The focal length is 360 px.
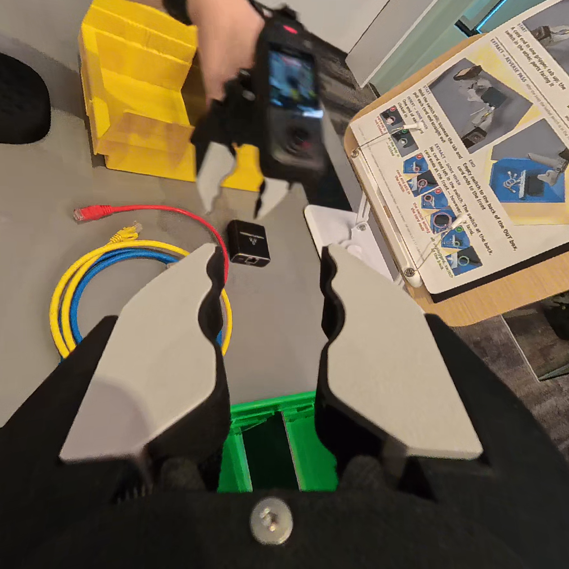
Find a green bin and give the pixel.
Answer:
(265, 439)

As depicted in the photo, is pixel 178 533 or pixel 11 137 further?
pixel 11 137

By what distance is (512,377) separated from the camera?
2303mm

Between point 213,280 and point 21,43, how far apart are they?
0.55 meters

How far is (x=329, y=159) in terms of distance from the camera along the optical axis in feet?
2.48

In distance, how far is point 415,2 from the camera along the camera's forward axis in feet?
9.38

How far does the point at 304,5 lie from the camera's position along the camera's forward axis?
2871 millimetres

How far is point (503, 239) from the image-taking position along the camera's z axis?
1.343ft

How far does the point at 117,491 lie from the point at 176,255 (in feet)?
1.28

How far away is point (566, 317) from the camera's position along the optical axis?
3.11 meters

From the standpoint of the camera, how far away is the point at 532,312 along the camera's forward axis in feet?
10.07

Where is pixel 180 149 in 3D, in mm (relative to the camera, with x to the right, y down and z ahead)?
(-127, -166, 426)

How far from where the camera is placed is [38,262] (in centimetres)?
33.9

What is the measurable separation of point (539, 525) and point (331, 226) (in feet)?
1.96

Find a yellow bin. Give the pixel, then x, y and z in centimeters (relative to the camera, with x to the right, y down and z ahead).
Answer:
(134,98), at (-21.8, -27.3, 50.4)

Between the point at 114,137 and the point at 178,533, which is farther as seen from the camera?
the point at 114,137

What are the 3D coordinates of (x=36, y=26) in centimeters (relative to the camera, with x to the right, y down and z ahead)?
(-33.6, -35.2, 46.4)

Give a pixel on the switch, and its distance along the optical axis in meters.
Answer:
(249, 247), 0.475 meters

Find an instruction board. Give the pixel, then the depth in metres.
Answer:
[545,140], 0.401 metres

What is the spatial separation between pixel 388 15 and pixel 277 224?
3.49 meters
